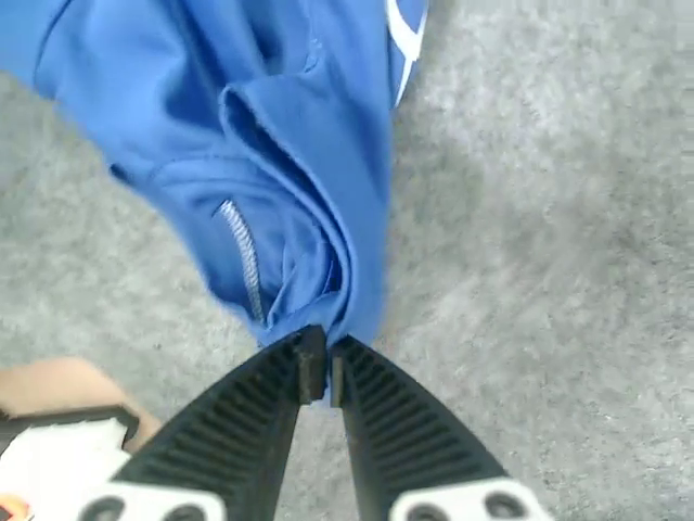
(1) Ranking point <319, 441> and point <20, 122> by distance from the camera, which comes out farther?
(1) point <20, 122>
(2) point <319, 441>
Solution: (2) point <319, 441>
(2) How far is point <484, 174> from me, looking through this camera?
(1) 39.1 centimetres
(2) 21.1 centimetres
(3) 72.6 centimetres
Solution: (2) 21.1 centimetres
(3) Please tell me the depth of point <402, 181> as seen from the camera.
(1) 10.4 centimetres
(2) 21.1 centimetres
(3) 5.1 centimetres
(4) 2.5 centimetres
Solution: (2) 21.1 centimetres
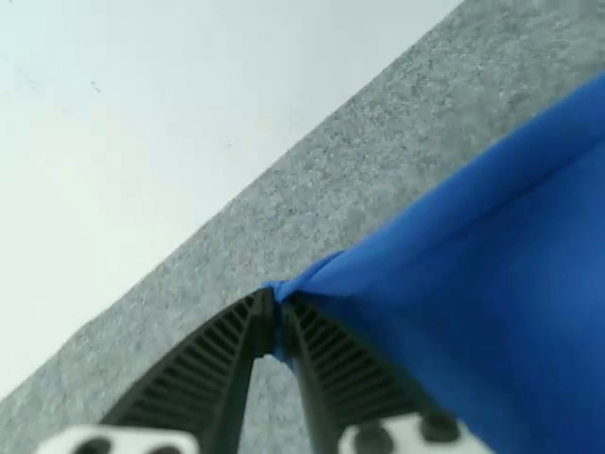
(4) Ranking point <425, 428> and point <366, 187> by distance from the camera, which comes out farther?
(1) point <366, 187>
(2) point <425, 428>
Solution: (1) point <366, 187>
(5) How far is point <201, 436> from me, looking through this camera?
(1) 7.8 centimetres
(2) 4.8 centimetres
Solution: (1) 7.8 centimetres
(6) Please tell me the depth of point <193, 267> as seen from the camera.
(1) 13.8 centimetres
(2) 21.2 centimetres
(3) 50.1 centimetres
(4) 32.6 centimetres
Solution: (4) 32.6 centimetres
